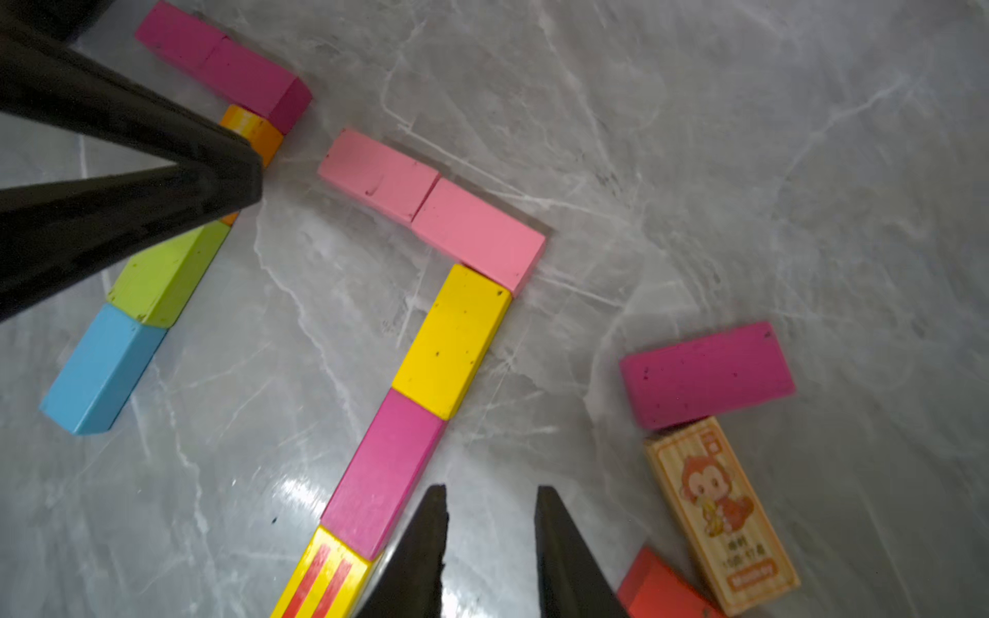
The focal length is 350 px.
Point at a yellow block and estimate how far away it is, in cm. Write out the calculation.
Position in the image: (441, 363)
Edge pixels: (420, 404), (485, 277)
Size in the image = √((485 − 420)² + (404 − 277)²) = 143 px
Physical size ≈ 6.0 cm
Depth = focal length × physical size / size in the image = 350 × 6.0 / 143 = 14.7 cm
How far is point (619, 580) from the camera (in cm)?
14.5
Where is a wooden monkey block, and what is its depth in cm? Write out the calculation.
Position in the image: (750, 573)
Edge pixels: (685, 533), (757, 497)
Size in the image = √((757 − 685)² + (533 − 497)²) = 80 px
Physical size ≈ 3.0 cm
Depth = focal length × physical size / size in the image = 350 × 3.0 / 80 = 13.1 cm
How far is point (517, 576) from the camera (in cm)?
14.9
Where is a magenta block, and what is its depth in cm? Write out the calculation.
Position in the image: (726, 372)
Edge pixels: (629, 396), (784, 357)
Size in the image = √((784 − 629)² + (396 − 357)²) = 160 px
Physical size ≈ 6.3 cm
Depth = focal length × physical size / size in the image = 350 × 6.3 / 160 = 13.8 cm
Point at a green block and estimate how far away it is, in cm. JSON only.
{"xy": [156, 284], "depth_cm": 17.9}
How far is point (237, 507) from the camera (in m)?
0.167
